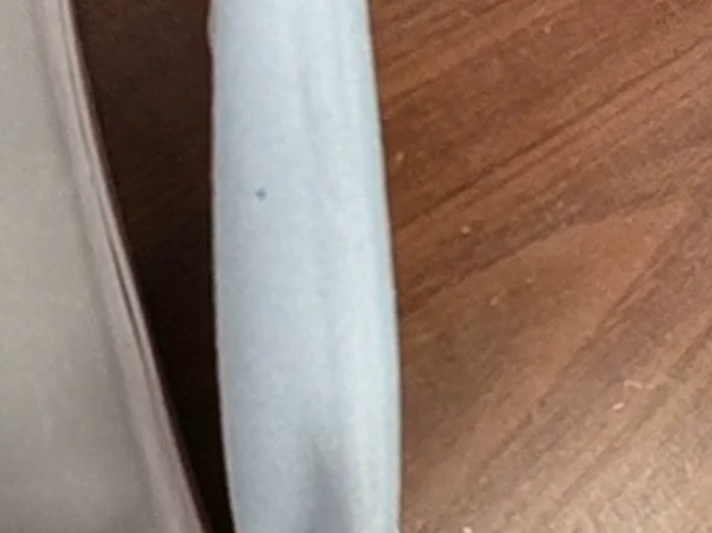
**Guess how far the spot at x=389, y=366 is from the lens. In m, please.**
0.09 m.

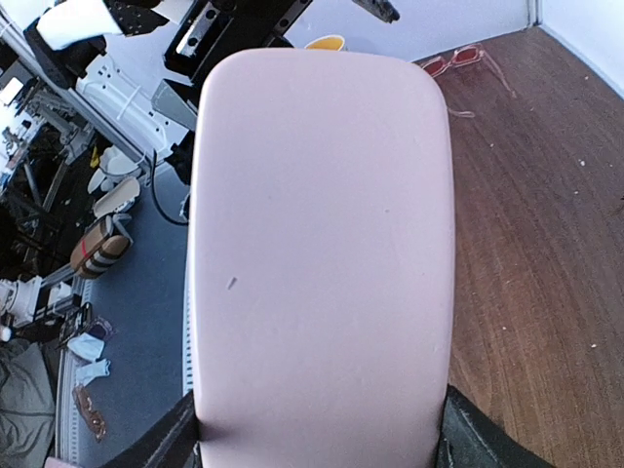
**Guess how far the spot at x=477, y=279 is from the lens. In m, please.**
0.36 m.

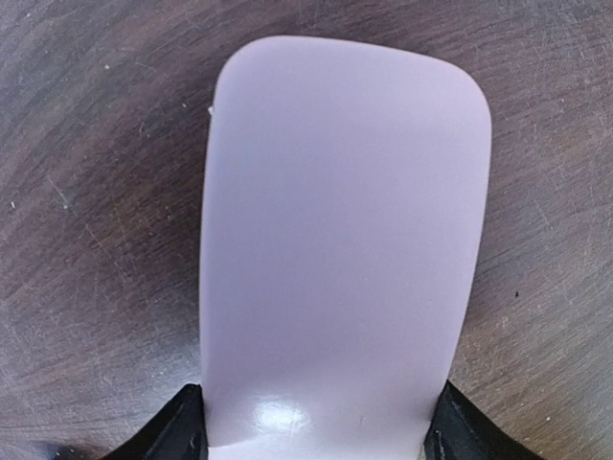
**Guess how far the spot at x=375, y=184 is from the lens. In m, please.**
0.07 m.

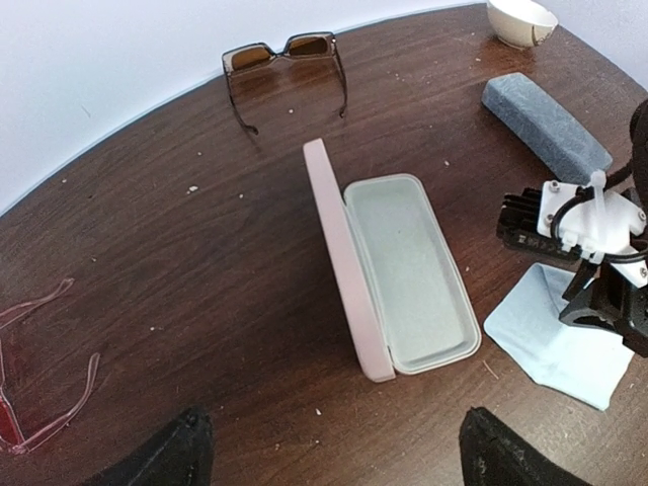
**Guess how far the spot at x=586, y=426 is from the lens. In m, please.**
0.20 m.

